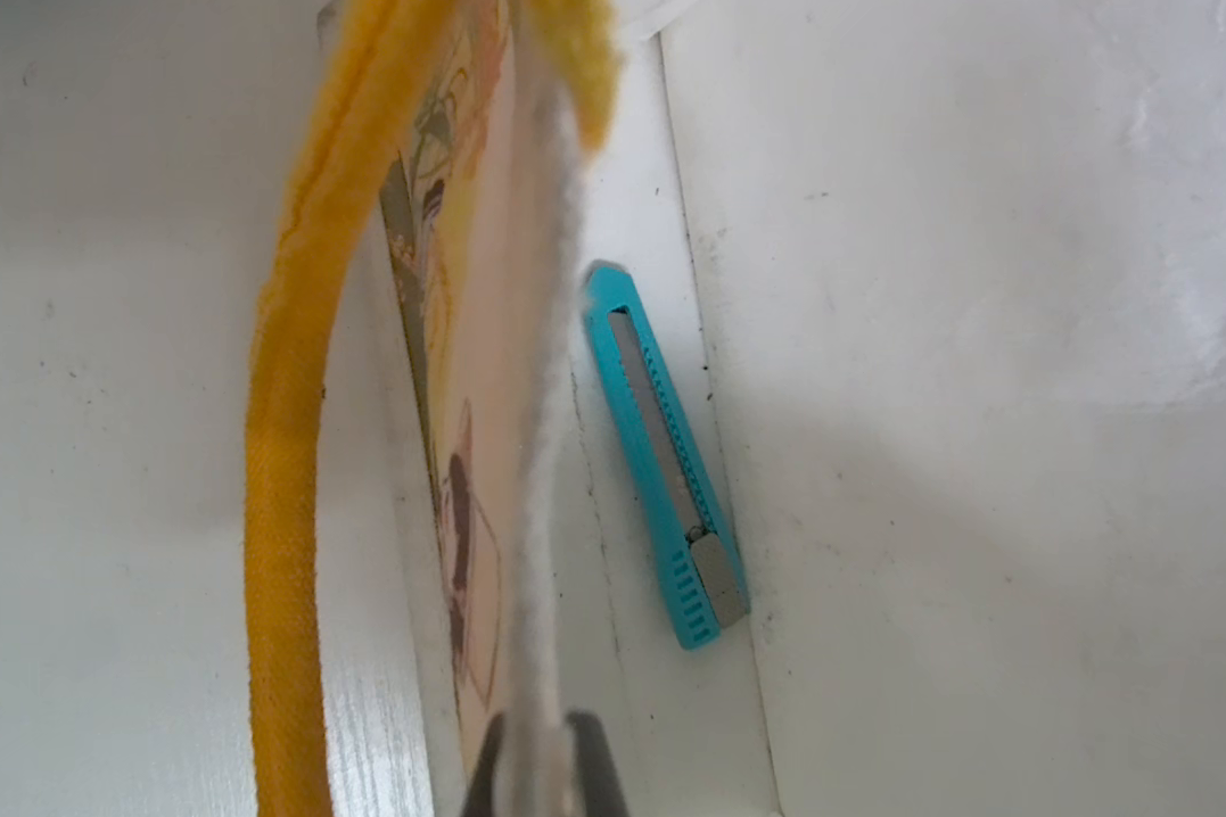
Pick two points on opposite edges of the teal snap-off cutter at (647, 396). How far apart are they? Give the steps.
Real span ≈ 14.4 cm
Edge pixels: (607, 262), (719, 634)
Span in the image = sqrt((719 - 607)^2 + (634 - 262)^2) = 388 px
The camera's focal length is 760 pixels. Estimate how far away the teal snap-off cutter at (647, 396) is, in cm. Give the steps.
Distance = focal length * real span / span in the image = 760 * 14.4 / 388 = 28.2 cm
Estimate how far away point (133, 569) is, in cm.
24.9
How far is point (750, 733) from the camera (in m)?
0.309
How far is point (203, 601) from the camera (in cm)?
25.5
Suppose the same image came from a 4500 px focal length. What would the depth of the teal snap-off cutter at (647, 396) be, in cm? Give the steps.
Distance = focal length * real span / span in the image = 4500 * 14.4 / 388 = 167.0 cm
